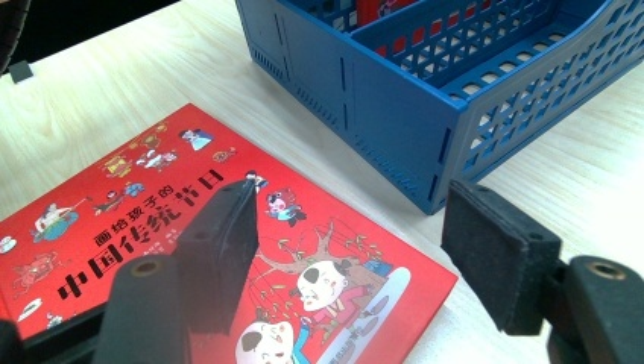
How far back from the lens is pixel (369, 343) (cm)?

14.6 centimeters.

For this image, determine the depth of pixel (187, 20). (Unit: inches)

16.9 inches.

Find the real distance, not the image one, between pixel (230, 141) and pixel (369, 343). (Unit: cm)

16.8 centimeters.

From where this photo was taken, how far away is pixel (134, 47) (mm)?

399 millimeters.

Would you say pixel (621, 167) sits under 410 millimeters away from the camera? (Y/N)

Y.

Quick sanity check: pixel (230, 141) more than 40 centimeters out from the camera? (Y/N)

N.

